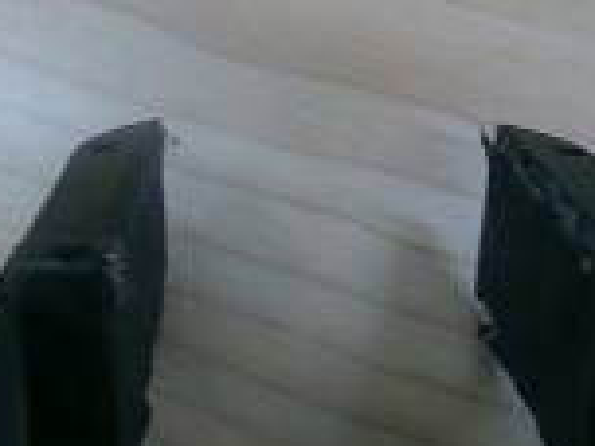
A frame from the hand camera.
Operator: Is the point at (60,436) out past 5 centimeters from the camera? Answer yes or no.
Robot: yes
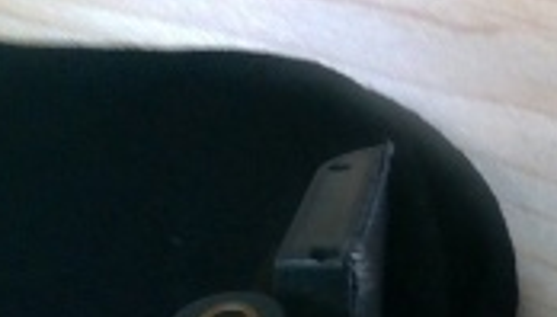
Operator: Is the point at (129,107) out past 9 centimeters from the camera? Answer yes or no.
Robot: yes
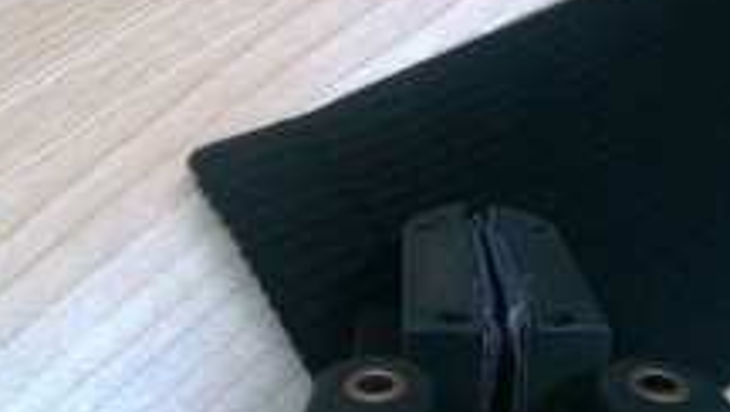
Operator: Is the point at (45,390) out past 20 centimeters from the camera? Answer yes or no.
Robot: no
